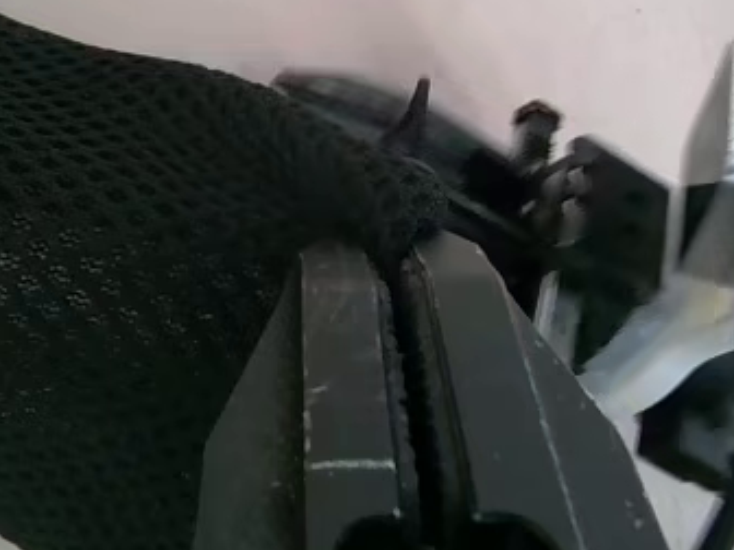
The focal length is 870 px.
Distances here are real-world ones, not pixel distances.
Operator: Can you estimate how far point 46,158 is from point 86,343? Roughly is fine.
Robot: Approx. 1 inch
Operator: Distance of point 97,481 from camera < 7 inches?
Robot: Yes
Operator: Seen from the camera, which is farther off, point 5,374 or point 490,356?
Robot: Point 5,374
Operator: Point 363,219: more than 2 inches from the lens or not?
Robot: Yes
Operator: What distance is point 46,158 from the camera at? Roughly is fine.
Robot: Approx. 5 inches
